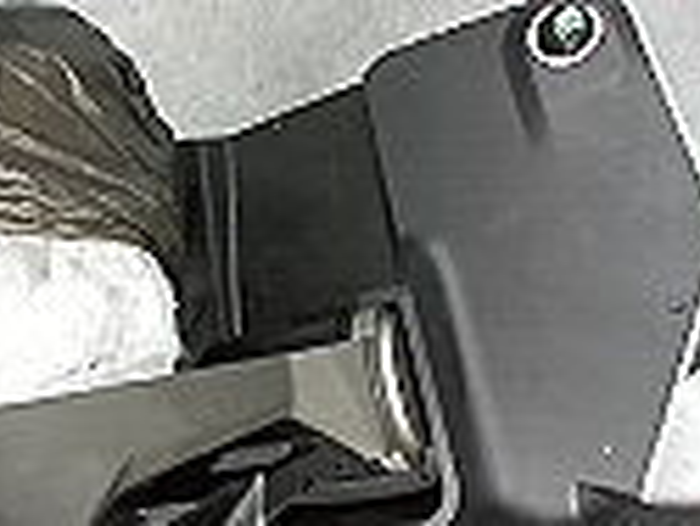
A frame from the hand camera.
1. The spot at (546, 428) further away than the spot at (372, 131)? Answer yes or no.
No.
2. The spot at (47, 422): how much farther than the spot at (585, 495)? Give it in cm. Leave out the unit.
5.0
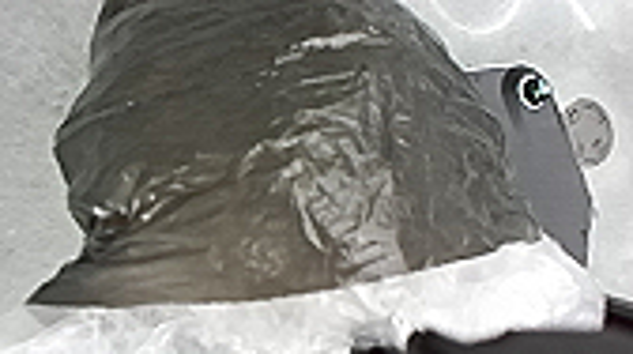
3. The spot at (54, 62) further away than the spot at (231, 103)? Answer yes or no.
Yes.
